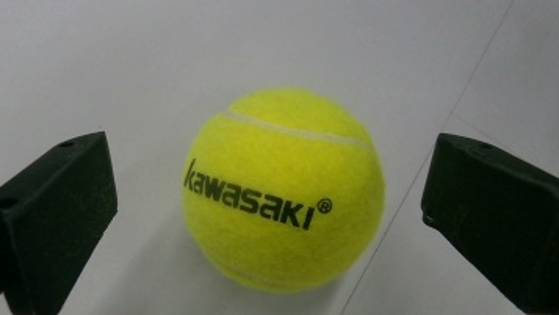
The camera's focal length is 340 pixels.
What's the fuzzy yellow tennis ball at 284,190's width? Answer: 2.3 in
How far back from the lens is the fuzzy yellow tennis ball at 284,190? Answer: 3.3 in
